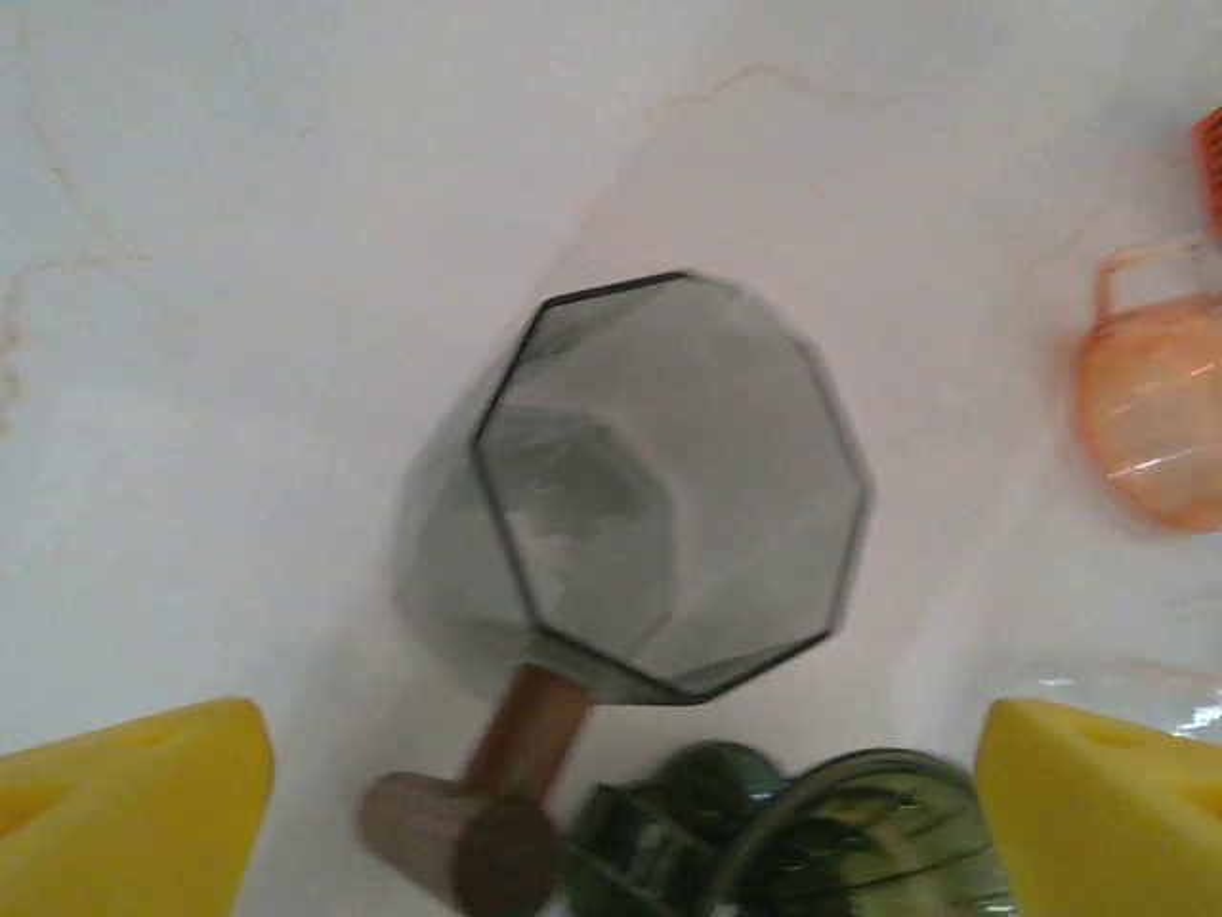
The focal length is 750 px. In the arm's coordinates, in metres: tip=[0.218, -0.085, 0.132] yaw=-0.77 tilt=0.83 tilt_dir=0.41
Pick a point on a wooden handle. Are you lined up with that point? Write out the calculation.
Wooden handle: at (520, 755)
Spot straight below the gripper: (527, 724)
Offset right in the image ≈ -0.001 m
Offset up in the image ≈ -0.005 m
Image right, in the arm's axes = (cos(yaw), sin(yaw)) = (cos(-0.77), sin(-0.77)) = (0.718, -0.696)
Image up, in the arm's axes = (-sin(yaw), cos(yaw)) = (0.696, 0.718)
Move = offset right * image right + offset up * image up = -0.001 * (0.718, -0.696) + (-0.005) * (0.696, 0.718) = (-0.004, -0.003) m
New position = tip + move = (0.218, -0.085) + (-0.004, -0.003) = (0.214, -0.088) m
Length of the move = sqrt((-0.004)^2 + (-0.003)^2) = 0.005 m
Lined up (within 0.02 m)? 0.005 < 0.02, so yes
